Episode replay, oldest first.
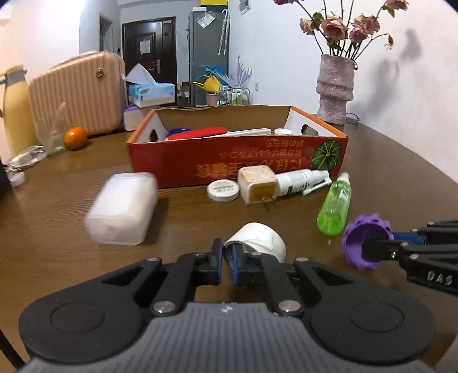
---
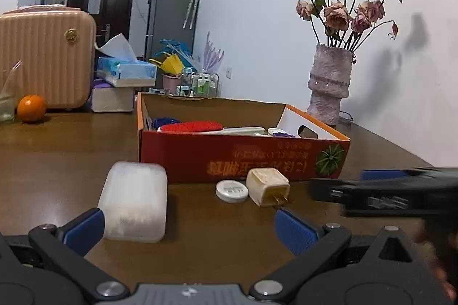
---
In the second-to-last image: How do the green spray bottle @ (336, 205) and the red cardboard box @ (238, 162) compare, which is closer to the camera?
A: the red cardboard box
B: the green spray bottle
B: the green spray bottle
